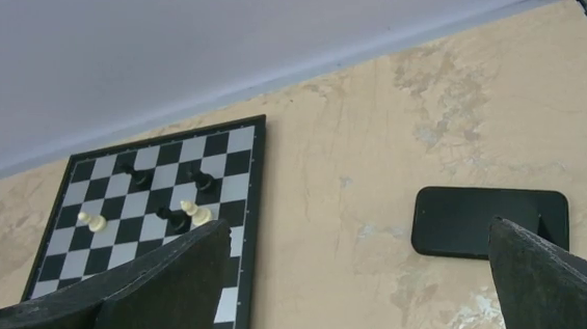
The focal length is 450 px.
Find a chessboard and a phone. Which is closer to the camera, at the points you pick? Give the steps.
Chessboard: at (129, 181), depth: about 60.1 cm
Phone: at (456, 210), depth: about 46.8 cm
Comparison: 46.8 < 60.1
Answer: phone
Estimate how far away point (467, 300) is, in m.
0.433
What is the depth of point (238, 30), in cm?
58.5
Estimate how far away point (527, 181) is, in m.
0.475
